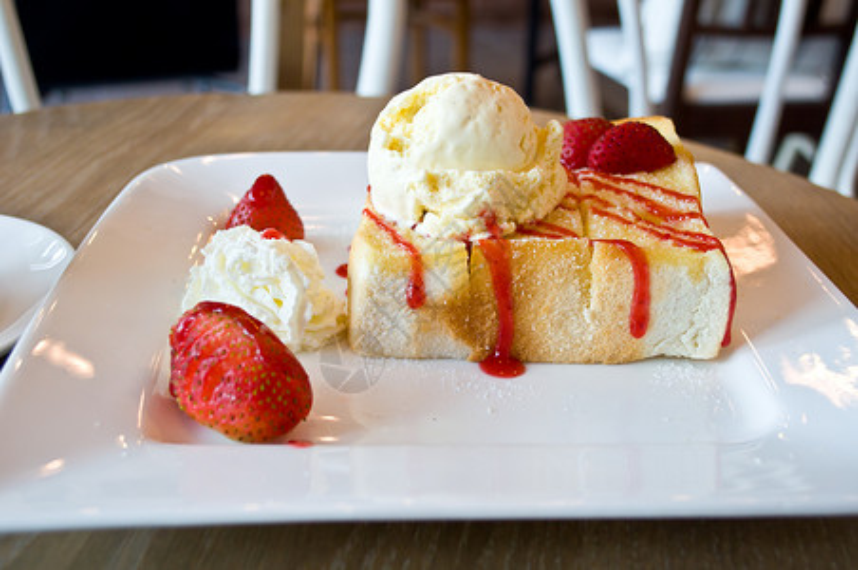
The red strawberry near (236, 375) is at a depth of 32 cm.
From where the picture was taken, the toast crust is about 38 cm away.
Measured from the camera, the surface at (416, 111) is 39 cm away.
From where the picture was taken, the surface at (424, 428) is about 34 cm away.
